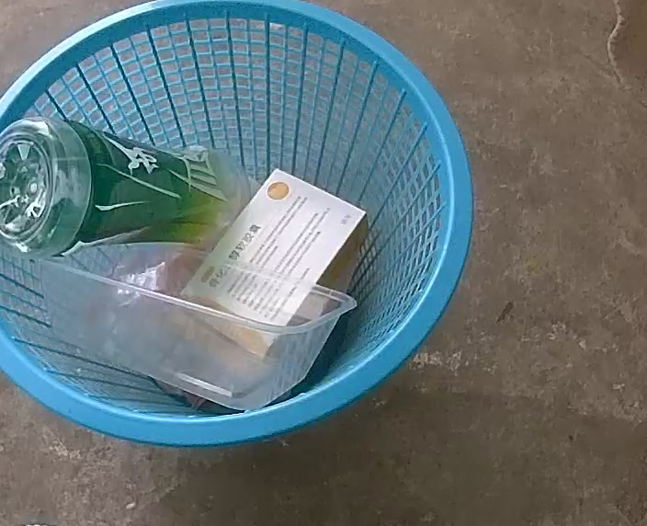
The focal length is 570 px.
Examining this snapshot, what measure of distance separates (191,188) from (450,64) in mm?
362

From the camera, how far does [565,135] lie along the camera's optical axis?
0.544m

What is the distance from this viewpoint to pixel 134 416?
0.205 meters

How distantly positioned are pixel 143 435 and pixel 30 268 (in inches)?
4.29

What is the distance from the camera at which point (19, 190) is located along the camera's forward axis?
0.782 ft

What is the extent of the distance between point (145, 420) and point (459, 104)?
452 millimetres

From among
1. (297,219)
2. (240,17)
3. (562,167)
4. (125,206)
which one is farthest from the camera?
(562,167)

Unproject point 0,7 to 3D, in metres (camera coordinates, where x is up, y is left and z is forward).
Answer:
(0.339, 0.364, 0.566)

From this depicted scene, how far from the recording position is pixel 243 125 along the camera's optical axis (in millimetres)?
378

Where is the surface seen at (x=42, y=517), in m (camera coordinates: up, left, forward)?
(-0.190, 0.215, 0.366)

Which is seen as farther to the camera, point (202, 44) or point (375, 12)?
point (375, 12)

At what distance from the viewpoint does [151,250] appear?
33.5 centimetres

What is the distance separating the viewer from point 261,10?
295mm

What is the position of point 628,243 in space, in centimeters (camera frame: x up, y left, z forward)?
(3.6, -30.0, 50.5)

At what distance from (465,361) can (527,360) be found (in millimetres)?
57

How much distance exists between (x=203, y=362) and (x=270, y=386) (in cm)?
4.2

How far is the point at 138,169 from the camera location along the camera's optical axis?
0.877ft

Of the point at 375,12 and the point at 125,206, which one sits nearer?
the point at 125,206

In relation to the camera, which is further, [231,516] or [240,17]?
[231,516]

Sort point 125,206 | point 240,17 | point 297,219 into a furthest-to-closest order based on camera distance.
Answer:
point 297,219 → point 240,17 → point 125,206

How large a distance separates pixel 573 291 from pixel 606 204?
0.111 metres

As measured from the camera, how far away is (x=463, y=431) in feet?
1.388

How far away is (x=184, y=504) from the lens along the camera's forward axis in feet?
1.253
